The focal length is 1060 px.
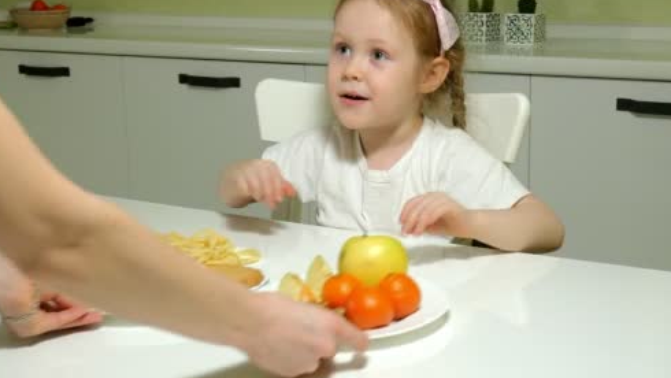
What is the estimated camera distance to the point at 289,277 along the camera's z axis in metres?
1.28

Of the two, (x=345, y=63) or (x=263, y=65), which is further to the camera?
(x=263, y=65)

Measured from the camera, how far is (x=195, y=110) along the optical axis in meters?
3.25

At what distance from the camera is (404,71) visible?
1.83 meters

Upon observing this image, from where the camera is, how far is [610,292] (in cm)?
134

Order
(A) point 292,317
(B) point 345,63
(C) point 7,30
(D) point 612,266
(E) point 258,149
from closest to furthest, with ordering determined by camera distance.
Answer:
(A) point 292,317 → (D) point 612,266 → (B) point 345,63 → (E) point 258,149 → (C) point 7,30

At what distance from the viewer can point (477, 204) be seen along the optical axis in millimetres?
1748

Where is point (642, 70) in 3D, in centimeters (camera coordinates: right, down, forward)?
(74, -29, 258)

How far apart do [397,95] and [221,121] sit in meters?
1.45

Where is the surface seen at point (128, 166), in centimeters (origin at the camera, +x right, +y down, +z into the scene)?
(-68, -7, 347)

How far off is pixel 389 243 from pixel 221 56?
1905 millimetres

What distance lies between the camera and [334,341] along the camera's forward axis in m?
1.06

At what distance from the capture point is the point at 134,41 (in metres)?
3.30

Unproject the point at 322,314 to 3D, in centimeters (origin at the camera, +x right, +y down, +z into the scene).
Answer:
(-1, 12, 105)

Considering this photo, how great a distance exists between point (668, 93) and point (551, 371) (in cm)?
165

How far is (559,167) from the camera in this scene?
275cm

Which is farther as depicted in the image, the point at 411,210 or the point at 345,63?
the point at 345,63

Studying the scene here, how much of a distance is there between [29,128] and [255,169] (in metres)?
2.11

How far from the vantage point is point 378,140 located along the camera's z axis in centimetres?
190

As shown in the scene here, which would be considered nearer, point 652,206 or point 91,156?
point 652,206

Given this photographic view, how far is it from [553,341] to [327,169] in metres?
0.81

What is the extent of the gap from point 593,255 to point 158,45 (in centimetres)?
143

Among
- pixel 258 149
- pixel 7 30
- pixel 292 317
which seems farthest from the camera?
pixel 7 30
